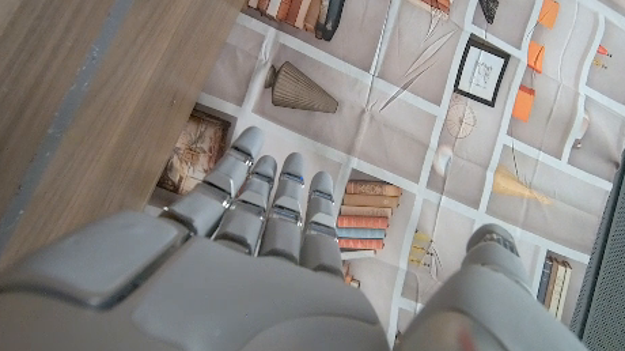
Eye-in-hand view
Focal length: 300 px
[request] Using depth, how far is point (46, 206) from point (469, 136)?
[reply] Straight line: 644 mm.
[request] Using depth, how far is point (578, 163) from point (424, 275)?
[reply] Straight line: 415 mm.
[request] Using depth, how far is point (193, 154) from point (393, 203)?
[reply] Straight line: 367 mm.
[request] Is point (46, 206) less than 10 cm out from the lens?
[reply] no
